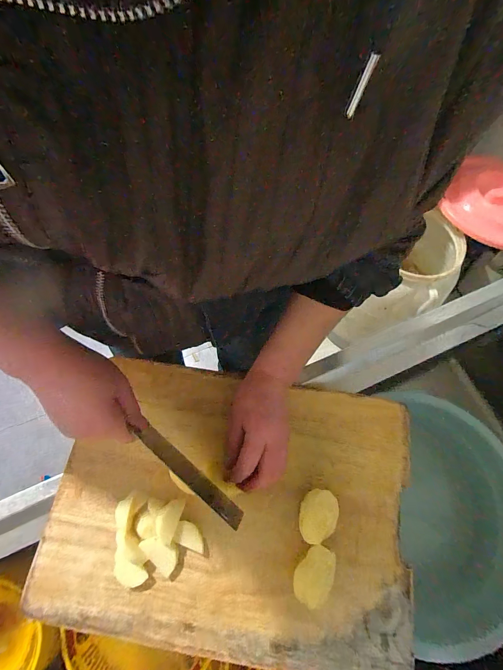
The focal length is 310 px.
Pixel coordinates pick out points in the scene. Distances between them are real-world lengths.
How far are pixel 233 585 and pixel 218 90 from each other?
19.19 inches

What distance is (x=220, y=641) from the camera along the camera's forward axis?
0.335 meters

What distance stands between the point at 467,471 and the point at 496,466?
55mm

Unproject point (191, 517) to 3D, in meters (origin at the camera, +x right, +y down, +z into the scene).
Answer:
(-0.074, 0.224, 0.372)

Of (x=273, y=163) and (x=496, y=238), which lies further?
(x=496, y=238)

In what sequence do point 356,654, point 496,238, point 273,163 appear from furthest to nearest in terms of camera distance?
point 496,238, point 356,654, point 273,163

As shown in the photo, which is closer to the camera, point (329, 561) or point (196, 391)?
point (329, 561)

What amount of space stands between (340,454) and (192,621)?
0.843 feet

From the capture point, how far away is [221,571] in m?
0.360

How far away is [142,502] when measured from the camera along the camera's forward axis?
14.79 inches

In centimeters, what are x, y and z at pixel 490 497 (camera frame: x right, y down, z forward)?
(41.8, 28.5, 52.9)

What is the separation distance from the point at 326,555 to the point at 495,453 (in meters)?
0.393

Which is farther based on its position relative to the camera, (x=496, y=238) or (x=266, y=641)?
(x=496, y=238)

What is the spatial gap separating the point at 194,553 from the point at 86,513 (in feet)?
0.471

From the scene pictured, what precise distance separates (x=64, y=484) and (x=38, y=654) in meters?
0.249

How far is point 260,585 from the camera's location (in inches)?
14.03

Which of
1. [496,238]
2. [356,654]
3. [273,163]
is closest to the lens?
[273,163]

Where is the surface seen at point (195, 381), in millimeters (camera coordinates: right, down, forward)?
(-81, 68, 444)

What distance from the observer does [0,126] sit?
0.199 meters

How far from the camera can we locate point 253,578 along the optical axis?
359 millimetres

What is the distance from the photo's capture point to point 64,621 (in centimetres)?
34.0

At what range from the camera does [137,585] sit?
348 millimetres

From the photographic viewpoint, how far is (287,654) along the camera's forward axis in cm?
33.0
